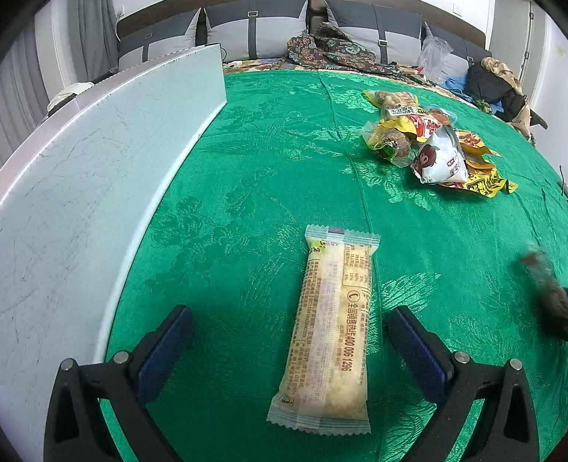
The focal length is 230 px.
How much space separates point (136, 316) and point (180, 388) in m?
0.051

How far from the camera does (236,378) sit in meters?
0.092

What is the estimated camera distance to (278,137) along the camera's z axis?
0.225 meters

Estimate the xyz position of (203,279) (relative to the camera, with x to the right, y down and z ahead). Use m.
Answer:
(-0.048, 0.028, 0.127)

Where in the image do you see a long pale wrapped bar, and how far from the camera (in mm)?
(330, 332), 95 mm

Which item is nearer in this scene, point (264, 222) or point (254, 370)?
point (254, 370)

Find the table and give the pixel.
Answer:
(280, 143)

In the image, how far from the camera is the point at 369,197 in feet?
0.544

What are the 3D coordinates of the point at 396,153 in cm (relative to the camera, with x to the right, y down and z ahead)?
(9.8, -6.9, 17.7)

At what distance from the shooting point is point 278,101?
0.977 feet

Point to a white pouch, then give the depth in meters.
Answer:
(441,161), 0.150 meters

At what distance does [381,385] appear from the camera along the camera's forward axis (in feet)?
0.282

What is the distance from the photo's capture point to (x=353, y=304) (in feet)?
0.337

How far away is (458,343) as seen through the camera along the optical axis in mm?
93

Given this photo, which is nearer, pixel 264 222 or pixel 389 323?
pixel 389 323

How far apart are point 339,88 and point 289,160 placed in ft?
0.877

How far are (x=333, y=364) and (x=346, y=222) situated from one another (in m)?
0.093

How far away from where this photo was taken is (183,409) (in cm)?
8.0

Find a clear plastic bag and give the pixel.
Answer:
[434,57]

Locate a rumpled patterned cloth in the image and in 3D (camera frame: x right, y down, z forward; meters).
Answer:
(332, 50), at (0.228, -0.897, 0.855)

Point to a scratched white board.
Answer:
[87,195]

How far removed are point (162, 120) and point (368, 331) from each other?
0.210 meters
